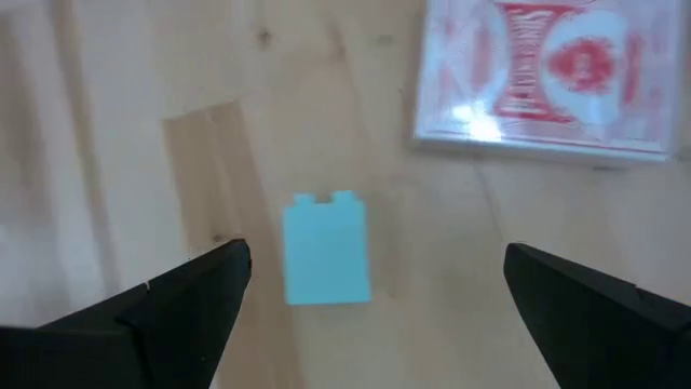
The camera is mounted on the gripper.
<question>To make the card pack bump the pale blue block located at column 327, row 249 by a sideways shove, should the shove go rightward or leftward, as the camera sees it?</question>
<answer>leftward</answer>
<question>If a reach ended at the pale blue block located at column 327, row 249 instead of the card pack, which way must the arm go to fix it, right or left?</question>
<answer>right</answer>
